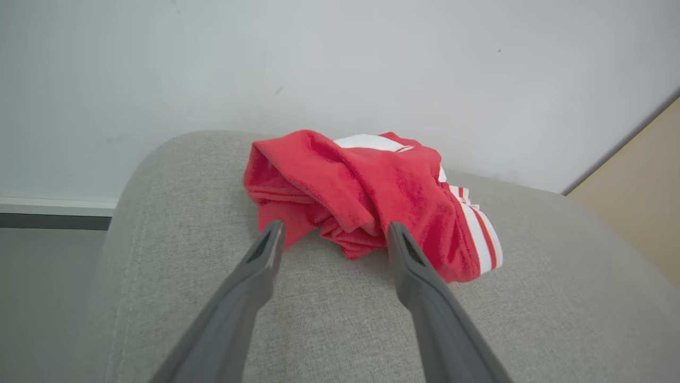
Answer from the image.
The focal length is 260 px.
Camera distance of the grey seat near (319, 319)?
[1] 24.2 cm
[2] 10.1 cm
[3] 15.6 cm
[4] 37.4 cm
3
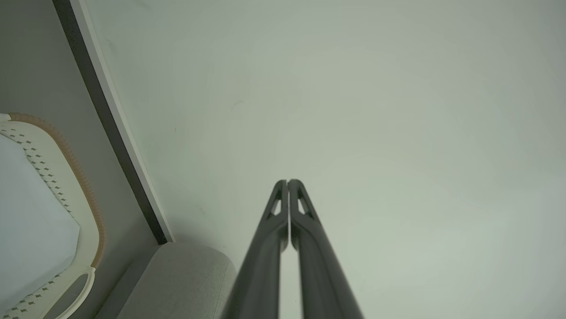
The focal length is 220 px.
Camera distance of the basket near (66, 177)?
[1] 16.9 cm
[2] 74.8 cm
[3] 8.1 cm
[4] 35.6 cm
4
